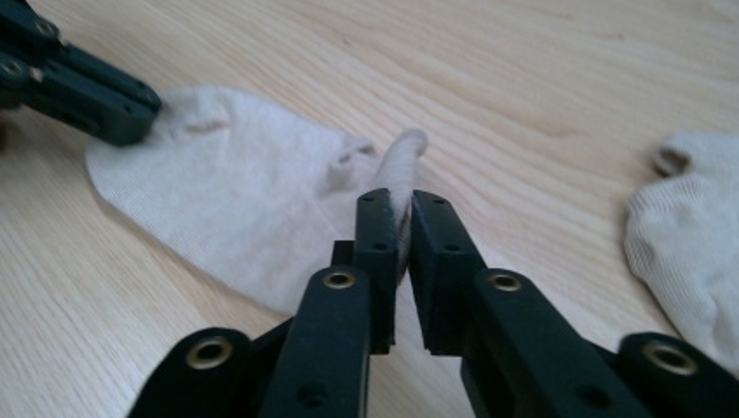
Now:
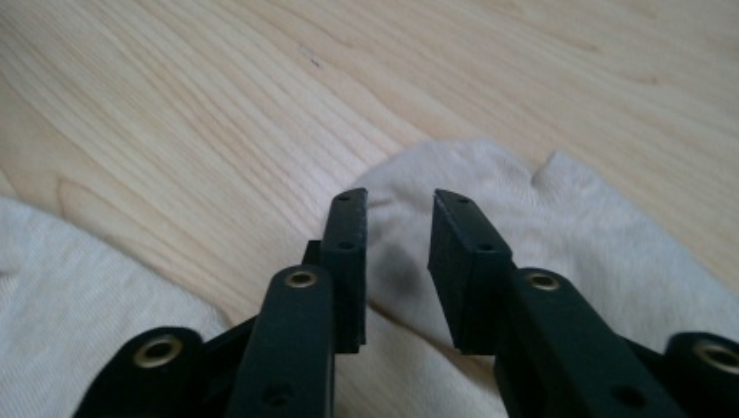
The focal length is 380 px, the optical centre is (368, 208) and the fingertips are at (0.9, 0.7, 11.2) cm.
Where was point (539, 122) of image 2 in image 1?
[522, 71]
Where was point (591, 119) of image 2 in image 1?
[566, 66]
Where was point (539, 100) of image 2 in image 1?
[522, 56]
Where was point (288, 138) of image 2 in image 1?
[330, 91]
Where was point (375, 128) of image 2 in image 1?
[394, 80]
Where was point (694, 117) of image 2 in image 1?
[653, 59]
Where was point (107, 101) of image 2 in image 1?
[201, 78]
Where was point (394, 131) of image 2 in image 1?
[408, 82]
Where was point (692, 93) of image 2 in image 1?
[653, 42]
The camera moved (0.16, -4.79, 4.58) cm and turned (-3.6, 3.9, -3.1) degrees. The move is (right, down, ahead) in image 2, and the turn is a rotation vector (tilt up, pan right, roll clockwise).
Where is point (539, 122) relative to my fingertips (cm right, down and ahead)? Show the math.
Same point in image 1: (522, 71)
Lens distortion: small
Corrected for the turn = (522, 71) rotated by (3.6, -3.9, 3.1) degrees = (504, 55)
Disparity in y = 55 − 122 = -67 px
Pixels from centre = 55 − 208 = -153 px
Depth = (focal length × move down − pixels from centre × move ahead) / disparity = (380 × (-4.79) − (-153) × 4.58) / (-67) = (-1820.2 − (-700.74)) / (-67) = -1119.46 / (-67) = 16.7 cm
Right of the camera = (x − centre x) × depth / focal length = (539 − 368) × 16.7 / 380 = 7.5 cm
Down from the camera = (y − centre y) × depth / focal length = (122 − 208) × 16.7 / 380 = -3.8 cm
From the fingertips = (right, down, depth) − fingertips = (7.5, -3.8, 16.7) − (0.9, 0.7, 11.2) = (6.6, -4.5, 5.5) cm
Between the fingers? no
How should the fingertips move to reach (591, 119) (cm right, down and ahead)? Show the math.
Same point in image 1: (566, 66)
Lens distortion: small
Corrected for the turn = (566, 66) rotated by (3.6, -3.9, 3.1) degrees = (546, 54)
Disparity in y = 54 − 119 = -65 px
Pixels from centre = 54 − 208 = -154 px
Depth = (focal length × move down − pixels from centre × move ahead) / disparity = (380 × (-4.79) − (-154) × 4.58) / (-65) = (-1820.2 − (-705.32)) / (-65) = -1114.88 / (-65) = 17.2 cm
Right of the camera = (x − centre x) × depth / focal length = (591 − 368) × 17.2 / 380 = 10.1 cm
Down from the camera = (y − centre y) × depth / focal length = (119 − 208) × 17.2 / 380 = -4.0 cm
From the fingertips = (right, down, depth) − fingertips = (10.1, -4.0, 17.2) − (0.9, 0.7, 11.2) = (9.2, -4.7, 6.0) cm
Between the fingers? no
